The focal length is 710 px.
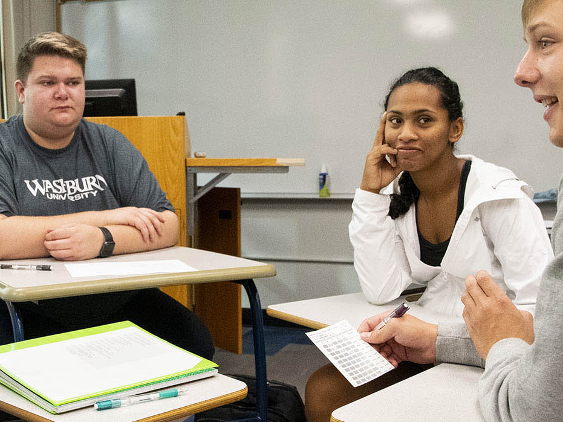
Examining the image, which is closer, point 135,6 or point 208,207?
point 208,207

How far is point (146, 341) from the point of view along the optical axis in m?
1.40

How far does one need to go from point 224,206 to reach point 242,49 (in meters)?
1.17

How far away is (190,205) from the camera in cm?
321

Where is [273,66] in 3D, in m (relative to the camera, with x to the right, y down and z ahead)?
(-0.06, -0.89, 4.35)

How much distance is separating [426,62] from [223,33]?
4.08 feet

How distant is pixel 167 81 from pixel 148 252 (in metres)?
2.60

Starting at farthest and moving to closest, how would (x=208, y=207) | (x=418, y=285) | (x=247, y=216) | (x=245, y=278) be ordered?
(x=247, y=216), (x=208, y=207), (x=418, y=285), (x=245, y=278)

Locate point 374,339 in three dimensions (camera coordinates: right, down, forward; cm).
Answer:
(17, 24, 136)

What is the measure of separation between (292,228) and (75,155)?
87.5 inches

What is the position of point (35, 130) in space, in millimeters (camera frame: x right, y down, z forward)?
(-838, -275, 2338)

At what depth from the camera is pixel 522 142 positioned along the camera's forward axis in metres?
4.08

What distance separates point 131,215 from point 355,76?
94.5 inches

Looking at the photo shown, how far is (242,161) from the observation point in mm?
3090

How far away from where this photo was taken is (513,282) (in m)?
1.77

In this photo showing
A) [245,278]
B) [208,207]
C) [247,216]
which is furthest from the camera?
[247,216]

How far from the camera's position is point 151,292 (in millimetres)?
2341

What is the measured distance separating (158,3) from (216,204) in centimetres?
157

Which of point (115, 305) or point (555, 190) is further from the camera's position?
point (555, 190)

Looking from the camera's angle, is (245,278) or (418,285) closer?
(245,278)

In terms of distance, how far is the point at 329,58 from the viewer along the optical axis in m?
4.27

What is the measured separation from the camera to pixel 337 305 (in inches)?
72.8

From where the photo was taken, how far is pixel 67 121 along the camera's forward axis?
90.1 inches
